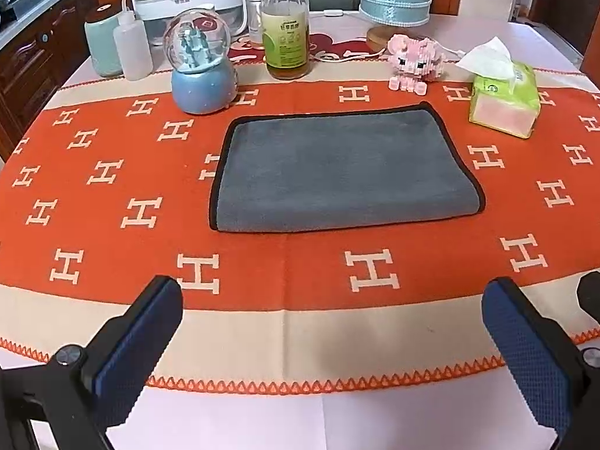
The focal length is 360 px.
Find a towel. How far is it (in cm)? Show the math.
Location: (343, 168)
Endpoints: (214, 179), (461, 160)
Span in pixels = sqrt((461 - 214)**2 + (179 - 160)**2) = 248 px
Actual span ~ 29.4 cm
Depth = focal length * actual span / span in pixels = 360 * 29.4 / 248 = 42.7 cm
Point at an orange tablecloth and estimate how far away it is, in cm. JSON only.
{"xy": [40, 215], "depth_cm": 37.3}
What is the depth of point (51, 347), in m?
0.258
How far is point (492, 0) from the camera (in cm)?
78.6
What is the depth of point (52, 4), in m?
1.213
